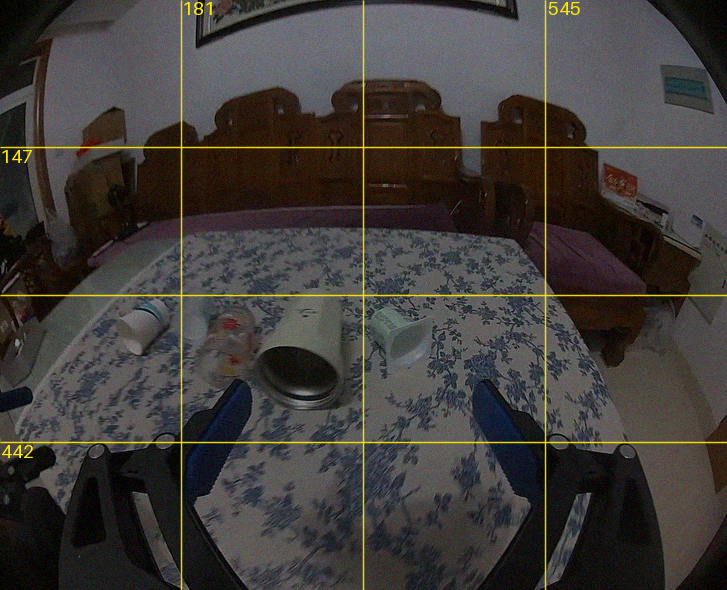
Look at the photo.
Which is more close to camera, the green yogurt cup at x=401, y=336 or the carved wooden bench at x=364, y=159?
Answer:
The green yogurt cup is nearer the lens.
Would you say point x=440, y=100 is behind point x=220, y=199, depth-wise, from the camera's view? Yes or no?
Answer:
No
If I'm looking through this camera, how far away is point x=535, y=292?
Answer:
I'd estimate 18 inches.
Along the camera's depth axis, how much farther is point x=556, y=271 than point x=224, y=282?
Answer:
Point x=556, y=271 sits 8 inches further back.
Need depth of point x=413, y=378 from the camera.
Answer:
Roughly 12 inches.
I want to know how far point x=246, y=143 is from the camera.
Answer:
Roughly 49 inches.
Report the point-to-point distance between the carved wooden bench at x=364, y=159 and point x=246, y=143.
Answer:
It's about 26 inches.
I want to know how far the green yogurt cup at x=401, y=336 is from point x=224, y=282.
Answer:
Estimated: 15 inches.
